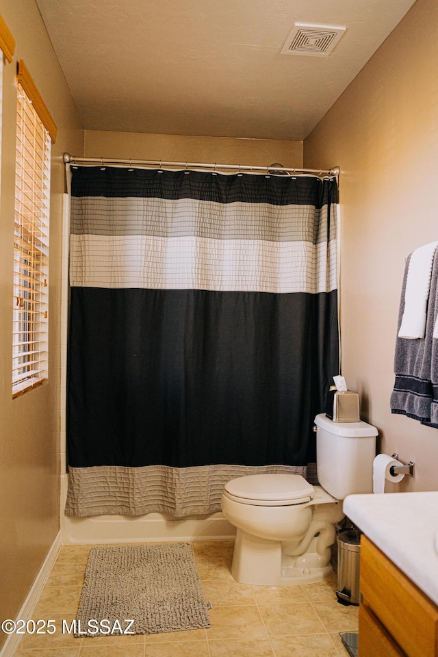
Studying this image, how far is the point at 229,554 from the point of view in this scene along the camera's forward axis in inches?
109

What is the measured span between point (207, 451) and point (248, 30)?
2109mm

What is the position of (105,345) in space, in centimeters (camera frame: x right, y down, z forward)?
(-62, 9, 281)

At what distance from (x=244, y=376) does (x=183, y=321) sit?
0.46 metres

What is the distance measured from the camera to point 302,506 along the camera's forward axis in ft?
7.97

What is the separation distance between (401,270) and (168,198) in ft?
4.44

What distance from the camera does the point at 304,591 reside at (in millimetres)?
2402

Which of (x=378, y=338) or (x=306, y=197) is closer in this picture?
(x=378, y=338)

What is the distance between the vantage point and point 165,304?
2.85 meters

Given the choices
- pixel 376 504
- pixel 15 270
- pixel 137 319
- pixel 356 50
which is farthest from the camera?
pixel 137 319

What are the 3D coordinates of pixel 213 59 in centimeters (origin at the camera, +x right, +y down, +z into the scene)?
(-2, -130, 247)

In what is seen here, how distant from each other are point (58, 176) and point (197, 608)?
216 centimetres

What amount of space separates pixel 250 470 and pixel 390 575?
1.85m

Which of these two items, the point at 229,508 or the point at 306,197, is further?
the point at 306,197

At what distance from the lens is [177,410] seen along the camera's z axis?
9.40 feet

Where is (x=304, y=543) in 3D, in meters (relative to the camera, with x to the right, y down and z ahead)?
(0.43, 1.08, 2.55)

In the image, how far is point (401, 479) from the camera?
2078 millimetres

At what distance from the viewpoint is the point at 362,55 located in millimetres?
2426

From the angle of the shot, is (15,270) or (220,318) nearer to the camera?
(15,270)

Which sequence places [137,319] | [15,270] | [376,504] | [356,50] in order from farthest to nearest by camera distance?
1. [137,319]
2. [356,50]
3. [15,270]
4. [376,504]

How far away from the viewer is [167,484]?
2.87 m

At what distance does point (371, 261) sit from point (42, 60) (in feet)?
5.70

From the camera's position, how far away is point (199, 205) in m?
2.87
